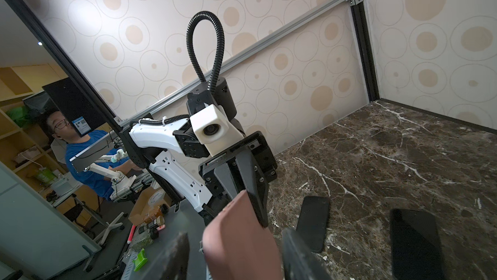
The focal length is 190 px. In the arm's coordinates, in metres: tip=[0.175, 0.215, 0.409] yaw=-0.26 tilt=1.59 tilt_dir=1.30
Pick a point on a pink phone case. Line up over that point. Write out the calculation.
Pink phone case: at (242, 255)
Spot straight below the gripper: (233, 238)
Gap right in the image ≈ -0.001 m
Gap up in the image ≈ 0.001 m
Image right, in the arm's axes = (cos(yaw), sin(yaw)) = (cos(-0.26), sin(-0.26)) = (0.966, -0.257)
Image up, in the arm's axes = (-sin(yaw), cos(yaw)) = (0.257, 0.966)
Move = gap right * image right + gap up * image up = -0.001 * (0.966, -0.257) + 0.001 * (0.257, 0.966) = (-0.001, 0.001) m
Target = tip + move = (0.175, 0.215) + (-0.001, 0.001) = (0.174, 0.216) m
Distance to move = sqrt((-0.001)^2 + 0.001^2) = 0.001 m
Lined up to begin with (within 0.02 m)? 0.001 < 0.02, so yes
